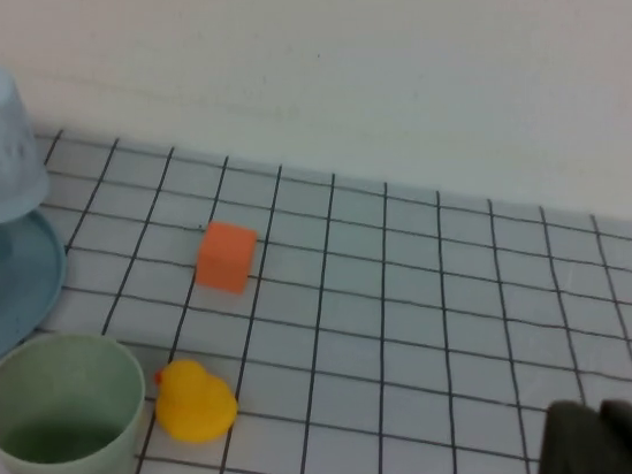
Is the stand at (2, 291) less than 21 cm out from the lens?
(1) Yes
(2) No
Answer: 2
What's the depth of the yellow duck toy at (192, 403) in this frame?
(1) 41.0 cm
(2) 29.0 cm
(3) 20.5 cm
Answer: 1
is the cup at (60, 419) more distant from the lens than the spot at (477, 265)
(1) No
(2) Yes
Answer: 1
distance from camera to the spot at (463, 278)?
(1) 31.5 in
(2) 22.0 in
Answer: 2
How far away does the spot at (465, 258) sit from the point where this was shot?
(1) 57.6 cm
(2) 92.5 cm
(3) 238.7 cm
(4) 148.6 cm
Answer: 1
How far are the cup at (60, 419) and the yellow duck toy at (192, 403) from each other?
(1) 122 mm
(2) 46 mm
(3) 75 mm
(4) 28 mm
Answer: 3
